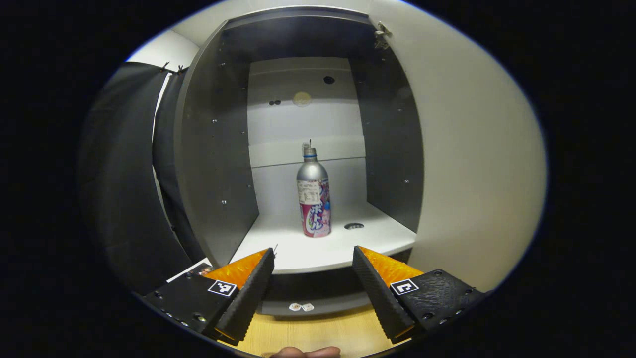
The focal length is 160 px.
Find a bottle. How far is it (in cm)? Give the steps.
Position in the image: (312, 177)
Endpoints: (297, 190), (328, 187)
Size in the image = √((328 - 297)² + (190 - 187)²) = 31 px
True size ≈ 5.7 cm
Distance = focal length × true size / size in the image = 160 × 5.7 / 31 = 29.4 cm
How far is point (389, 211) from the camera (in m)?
0.36
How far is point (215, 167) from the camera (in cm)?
23.3
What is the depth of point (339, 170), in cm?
46.2
